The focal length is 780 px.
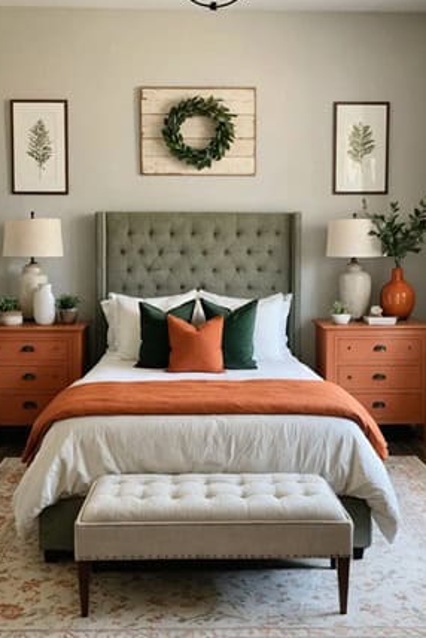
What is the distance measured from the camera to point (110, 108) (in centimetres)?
572

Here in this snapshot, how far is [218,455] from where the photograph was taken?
3.49m

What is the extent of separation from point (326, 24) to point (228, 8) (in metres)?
0.74

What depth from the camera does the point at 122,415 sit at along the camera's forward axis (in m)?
3.57

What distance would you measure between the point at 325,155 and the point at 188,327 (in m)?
1.93

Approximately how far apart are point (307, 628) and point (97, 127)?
3.96 metres

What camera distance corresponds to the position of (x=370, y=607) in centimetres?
317

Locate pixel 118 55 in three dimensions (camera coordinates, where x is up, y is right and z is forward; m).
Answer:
(1.94, -0.70, 5.68)

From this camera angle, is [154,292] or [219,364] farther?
[154,292]

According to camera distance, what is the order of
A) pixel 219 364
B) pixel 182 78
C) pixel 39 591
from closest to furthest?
1. pixel 39 591
2. pixel 219 364
3. pixel 182 78

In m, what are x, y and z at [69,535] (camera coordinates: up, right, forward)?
(-0.95, -0.63, 3.47)

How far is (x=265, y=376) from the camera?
15.0 feet

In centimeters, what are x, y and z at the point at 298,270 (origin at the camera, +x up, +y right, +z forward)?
(36, 63, 572)

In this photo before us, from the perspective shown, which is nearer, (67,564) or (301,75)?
(67,564)

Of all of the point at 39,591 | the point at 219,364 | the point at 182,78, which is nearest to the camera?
the point at 39,591

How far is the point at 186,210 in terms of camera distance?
579cm

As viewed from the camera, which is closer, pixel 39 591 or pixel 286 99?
pixel 39 591

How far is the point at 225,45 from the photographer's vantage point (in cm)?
569

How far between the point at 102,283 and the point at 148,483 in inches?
104

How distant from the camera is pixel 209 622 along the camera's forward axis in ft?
9.96

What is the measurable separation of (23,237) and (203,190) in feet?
4.51

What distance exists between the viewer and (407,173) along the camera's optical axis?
5883 millimetres

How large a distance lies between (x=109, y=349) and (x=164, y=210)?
3.74 feet
